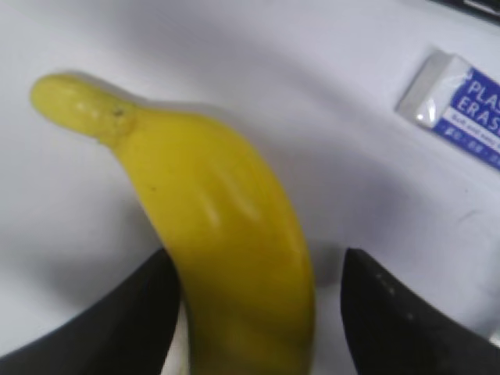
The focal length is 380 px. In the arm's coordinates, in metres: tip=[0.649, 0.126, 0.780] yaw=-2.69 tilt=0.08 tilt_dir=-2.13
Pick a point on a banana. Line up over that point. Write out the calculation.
Banana: pixel (218, 234)
Going straight down, the gripper lands at: (257, 275)
Error right in the picture ≈ -0.011 m
Error up in the picture ≈ 0.021 m
Picture right, in the arm's axes = (cos(yaw), sin(yaw)) = (cos(-2.69), sin(-2.69)) = (-0.900, -0.436)
Picture up, in the arm's axes = (-sin(yaw), cos(yaw)) = (0.436, -0.900)
Move = error right × picture right + error up × picture up = -0.011 × (-0.900, -0.436) + 0.021 × (0.436, -0.900) = (0.019, -0.014) m
New position = tip + move = (0.649, 0.126) + (0.019, -0.014) = (0.668, 0.112) m
Distance to move = √(0.019² + (-0.014)²) = 0.024 m
Lined up to begin with (within 0.02 m)? 0.024 ≥ 0.02, so no
